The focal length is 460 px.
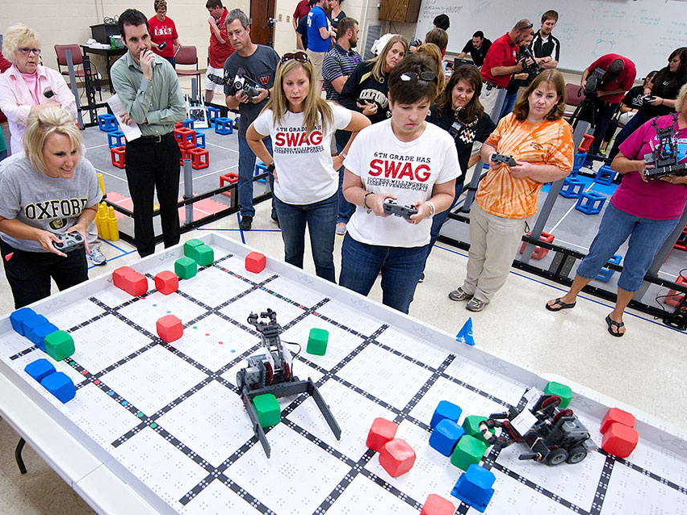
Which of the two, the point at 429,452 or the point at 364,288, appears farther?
the point at 364,288

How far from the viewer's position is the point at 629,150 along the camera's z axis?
2.53 metres

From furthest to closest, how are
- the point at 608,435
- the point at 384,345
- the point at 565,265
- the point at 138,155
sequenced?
1. the point at 565,265
2. the point at 138,155
3. the point at 384,345
4. the point at 608,435

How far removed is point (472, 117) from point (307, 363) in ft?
5.73

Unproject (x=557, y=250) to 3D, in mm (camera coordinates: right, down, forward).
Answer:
(1578, -51, 3470)

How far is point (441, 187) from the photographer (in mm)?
1779

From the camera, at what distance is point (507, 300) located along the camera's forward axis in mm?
3199

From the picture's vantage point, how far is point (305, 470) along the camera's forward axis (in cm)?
117

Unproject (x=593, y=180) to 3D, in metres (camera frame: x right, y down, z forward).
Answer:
(3.02, -0.93, 5.68)

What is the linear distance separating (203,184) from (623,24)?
6.51m

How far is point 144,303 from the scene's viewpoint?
1.70 m

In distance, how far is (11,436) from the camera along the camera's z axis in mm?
1843

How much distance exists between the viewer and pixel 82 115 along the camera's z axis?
5791 millimetres

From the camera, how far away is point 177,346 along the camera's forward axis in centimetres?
152

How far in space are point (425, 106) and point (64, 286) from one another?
1.66 m

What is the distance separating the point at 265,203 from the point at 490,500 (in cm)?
338

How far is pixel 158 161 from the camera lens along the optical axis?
2.56m

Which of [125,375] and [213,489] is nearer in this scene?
[213,489]

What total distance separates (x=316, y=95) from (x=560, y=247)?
227 cm

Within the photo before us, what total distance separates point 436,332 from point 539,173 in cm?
123

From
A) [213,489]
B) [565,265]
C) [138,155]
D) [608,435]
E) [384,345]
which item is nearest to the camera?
[213,489]

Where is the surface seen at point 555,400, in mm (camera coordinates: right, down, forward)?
(594, 403, 1322)

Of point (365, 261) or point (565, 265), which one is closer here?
point (365, 261)
